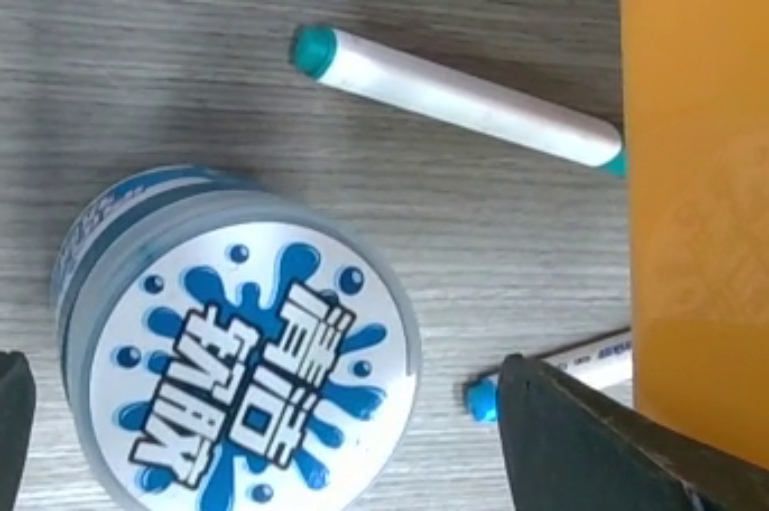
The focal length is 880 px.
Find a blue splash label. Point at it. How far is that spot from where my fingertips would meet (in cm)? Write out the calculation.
Where the fingertips would meet: pixel (262, 377), depth ~ 14.9 cm
Blue splash label: pixel (252, 366), depth ~ 15.0 cm
Forward = object depth - fingertip depth = 15.0 - 14.9 = 0.1 cm
Right of the fingertips ~ -0.2 cm
Down from the fingertips ~ -0.2 cm
Distance = sqrt(forward**2 + right**2 + down**2) = sqrt(0.1**2 + (-0.2)**2 + (-0.2)**2) = 0.3 cm
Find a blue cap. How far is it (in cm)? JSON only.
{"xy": [476, 404], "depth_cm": 24.6}
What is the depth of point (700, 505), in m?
0.083
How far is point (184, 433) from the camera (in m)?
0.149
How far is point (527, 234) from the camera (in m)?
0.246
